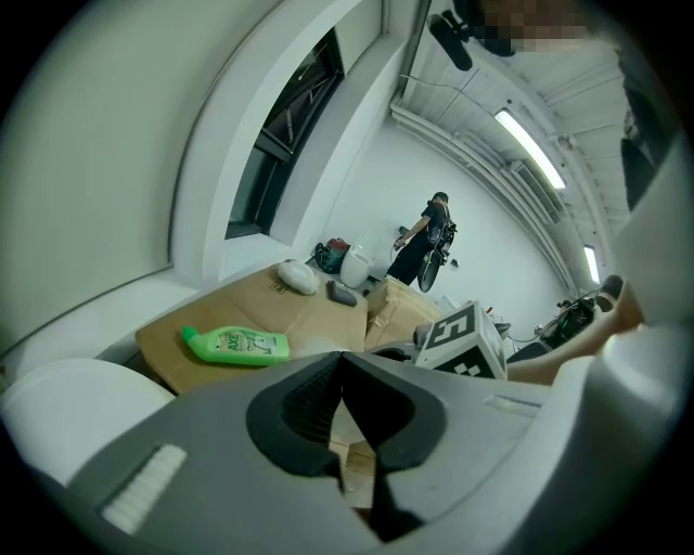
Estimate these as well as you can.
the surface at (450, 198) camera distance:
2.3 m
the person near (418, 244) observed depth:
1.8 m
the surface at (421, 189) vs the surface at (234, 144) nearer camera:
the surface at (234, 144)
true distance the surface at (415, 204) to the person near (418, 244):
1.0 m
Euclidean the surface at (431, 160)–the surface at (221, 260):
3.0 m
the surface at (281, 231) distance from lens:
1.3 m
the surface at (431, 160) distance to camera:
2.1 m
